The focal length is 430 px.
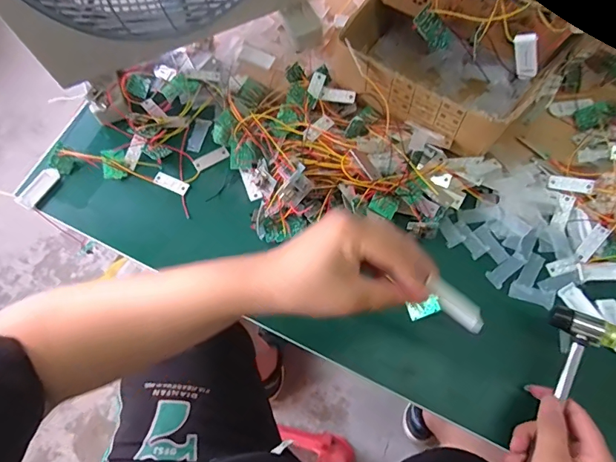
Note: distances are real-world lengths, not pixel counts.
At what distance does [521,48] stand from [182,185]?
1.369 ft

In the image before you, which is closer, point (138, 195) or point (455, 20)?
point (455, 20)

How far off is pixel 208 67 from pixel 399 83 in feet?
0.885

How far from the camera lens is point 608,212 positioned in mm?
498

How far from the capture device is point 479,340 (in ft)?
1.567

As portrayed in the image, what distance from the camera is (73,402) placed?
1.159 meters

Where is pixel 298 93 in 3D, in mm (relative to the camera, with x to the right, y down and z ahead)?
(-11, -169, 530)

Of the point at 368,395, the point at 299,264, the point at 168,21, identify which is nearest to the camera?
the point at 299,264

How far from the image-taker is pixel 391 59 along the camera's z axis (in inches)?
22.58

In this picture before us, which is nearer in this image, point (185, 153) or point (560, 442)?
point (560, 442)

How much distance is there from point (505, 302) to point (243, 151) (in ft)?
1.176

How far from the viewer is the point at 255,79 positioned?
0.591 meters

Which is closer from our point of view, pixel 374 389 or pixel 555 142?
pixel 555 142

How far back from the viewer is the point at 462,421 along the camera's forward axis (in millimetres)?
442

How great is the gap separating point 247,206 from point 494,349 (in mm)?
330

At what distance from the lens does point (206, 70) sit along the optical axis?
0.589 m

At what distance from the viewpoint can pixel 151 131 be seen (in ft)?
1.840

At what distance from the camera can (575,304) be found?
1.557 feet

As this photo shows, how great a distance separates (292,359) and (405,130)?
848mm

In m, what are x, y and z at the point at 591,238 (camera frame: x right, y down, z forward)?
(0.324, 0.008, 0.492)

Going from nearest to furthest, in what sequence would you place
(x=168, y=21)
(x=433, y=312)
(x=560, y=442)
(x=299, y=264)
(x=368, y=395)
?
(x=299, y=264), (x=560, y=442), (x=433, y=312), (x=168, y=21), (x=368, y=395)

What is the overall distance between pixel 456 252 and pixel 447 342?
104mm

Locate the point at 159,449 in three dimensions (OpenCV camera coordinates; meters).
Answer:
(-0.193, 0.284, 0.560)
